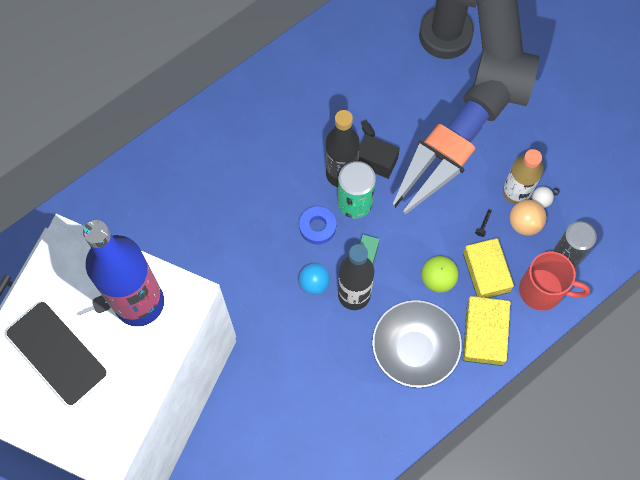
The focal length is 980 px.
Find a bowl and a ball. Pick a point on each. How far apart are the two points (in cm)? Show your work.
Bowl: at (417, 343), depth ≈ 176.8 cm
Ball: at (528, 217), depth ≈ 178.6 cm
Offset in the image plane ≈ 30.4 cm
Depth offset = 178.6 - 176.8 = 1.8 cm
Total distance = √(offset in the image plane² + depth offset²) = √(30.4² + 1.8²) = 30.5 cm
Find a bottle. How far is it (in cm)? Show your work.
Pixel: (122, 275)
Edge pixels: (97, 287), (143, 257)
Apparent size = √((143 - 97)² + (287 - 257)²) = 55 px
Physical size ≈ 7.1 cm
Distance = focal length × physical size / apparent size = 980 × 7.1 / 55 = 126.5 cm
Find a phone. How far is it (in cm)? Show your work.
Pixel: (57, 354)
Edge pixels: (23, 315), (90, 391)
Apparent size = √((90 - 23)² + (391 - 315)²) = 101 px
Physical size ≈ 15.5 cm
Distance = focal length × physical size / apparent size = 980 × 15.5 / 101 = 150.4 cm
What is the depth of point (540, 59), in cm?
197.0
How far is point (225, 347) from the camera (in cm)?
170.3
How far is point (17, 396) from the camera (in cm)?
142.6
